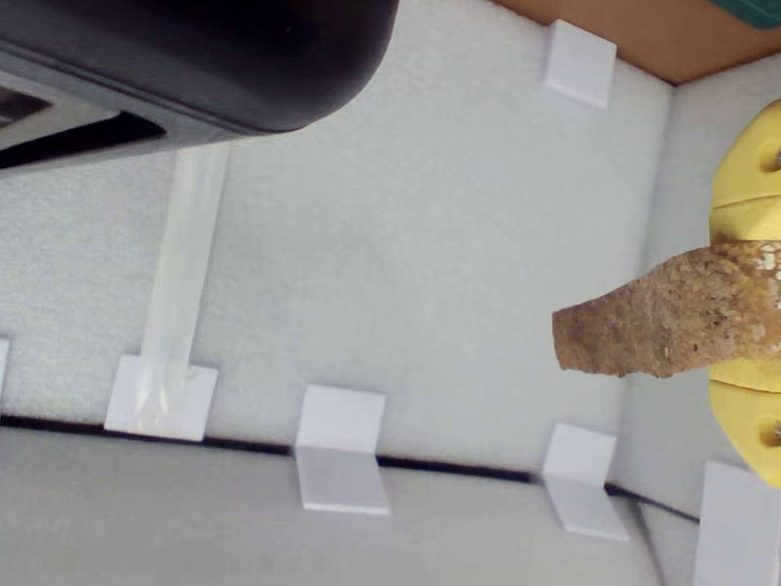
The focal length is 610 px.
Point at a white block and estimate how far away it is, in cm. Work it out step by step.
Pixel: (580, 59)
Endpoints: (546, 57), (613, 70)
Size in pixels = √((613 - 546)² + (70 - 57)²) = 68 px
Actual size ≈ 7.1 cm
Distance = focal length × actual size / size in pixels = 610 × 7.1 / 68 = 63.7 cm
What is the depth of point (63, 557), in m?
0.409
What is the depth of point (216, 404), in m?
0.516
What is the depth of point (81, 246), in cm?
47.2
